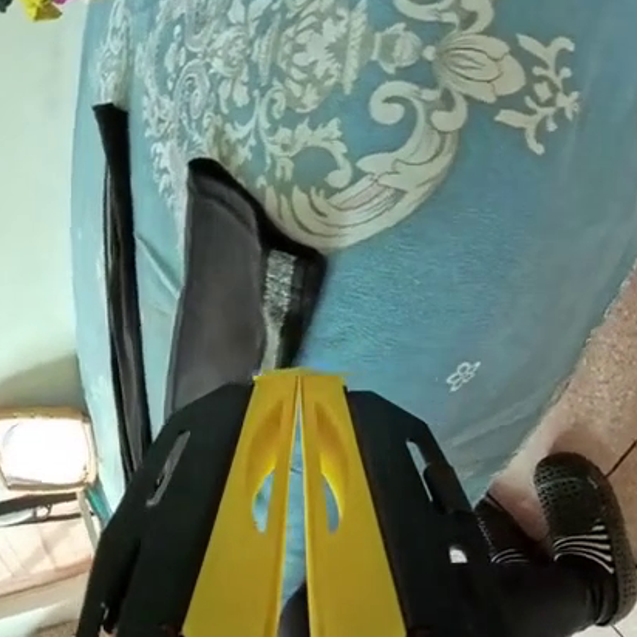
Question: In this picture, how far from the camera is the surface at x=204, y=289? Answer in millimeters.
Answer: 384

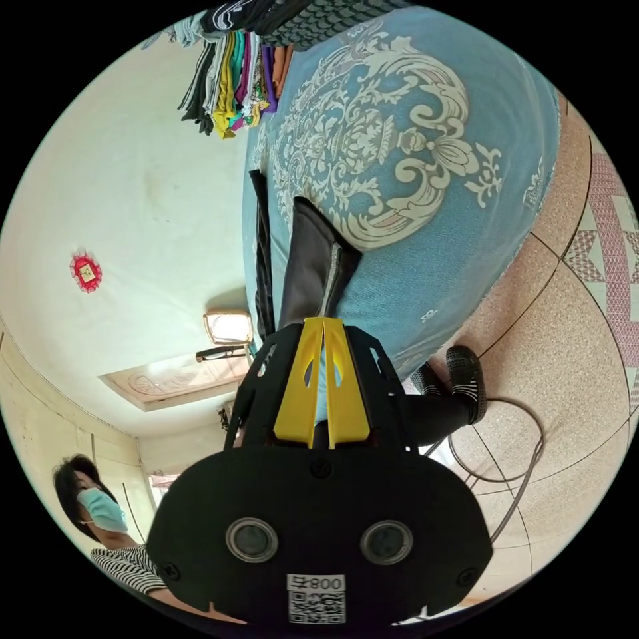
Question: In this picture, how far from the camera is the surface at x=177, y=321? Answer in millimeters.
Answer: 1311

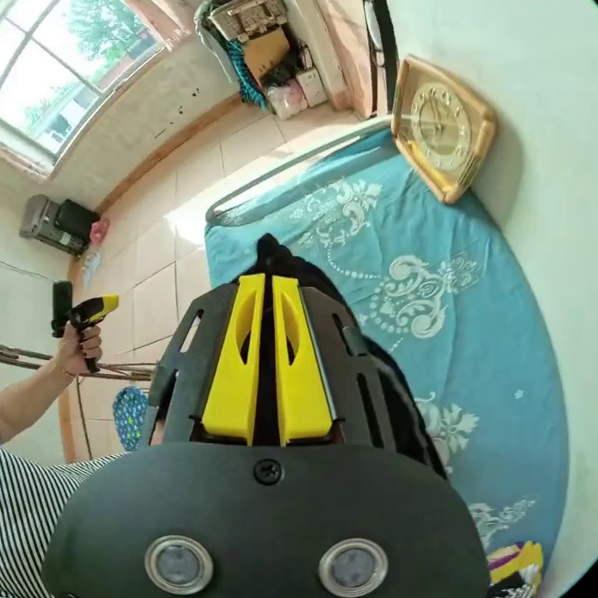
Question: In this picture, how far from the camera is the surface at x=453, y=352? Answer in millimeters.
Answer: 576

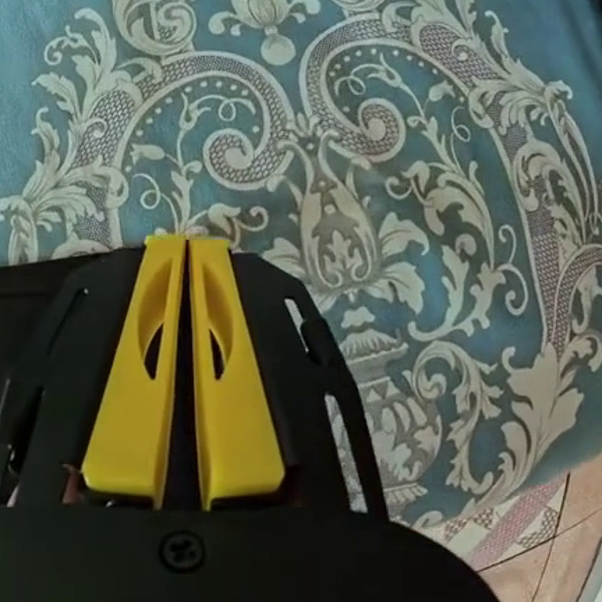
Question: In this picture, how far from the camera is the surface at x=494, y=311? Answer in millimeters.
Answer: 245

